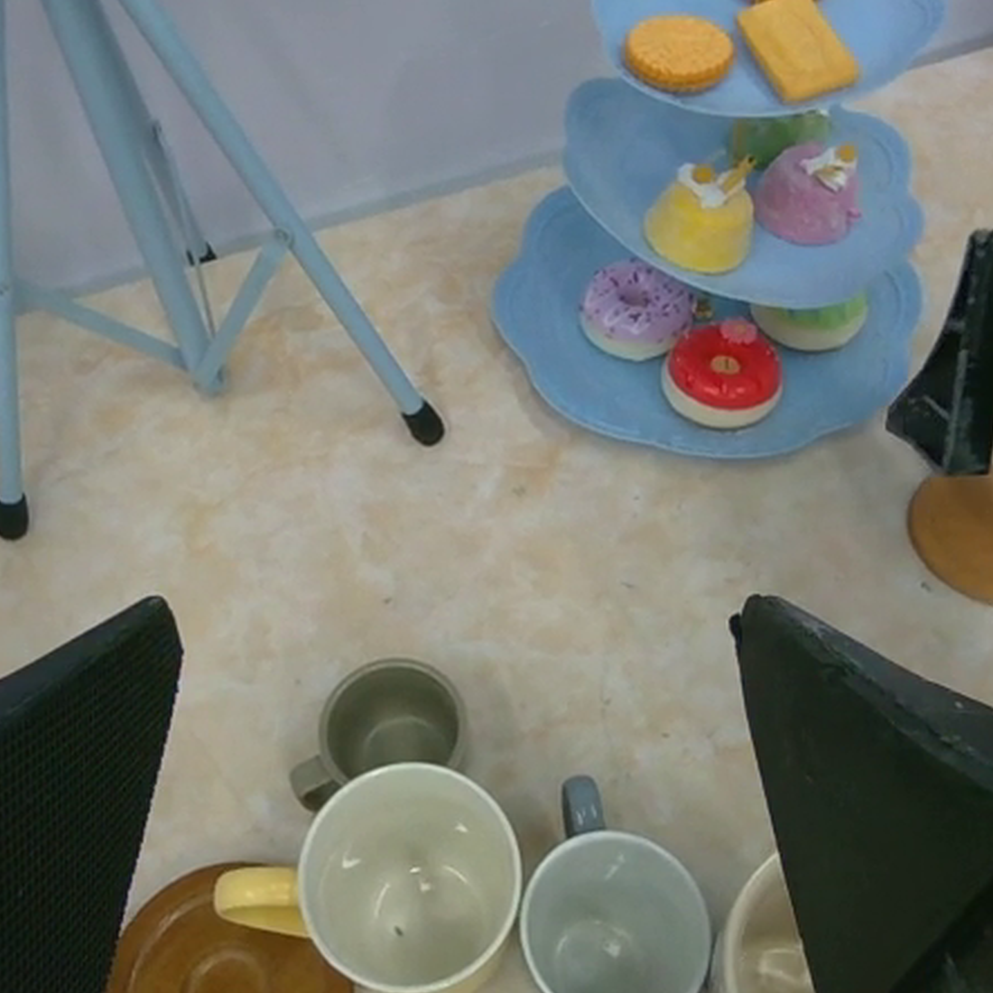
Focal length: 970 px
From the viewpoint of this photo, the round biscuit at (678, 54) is 42.8 cm away.
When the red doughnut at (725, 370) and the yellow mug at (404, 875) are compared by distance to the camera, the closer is the yellow mug.
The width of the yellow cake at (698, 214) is 5.4 cm.
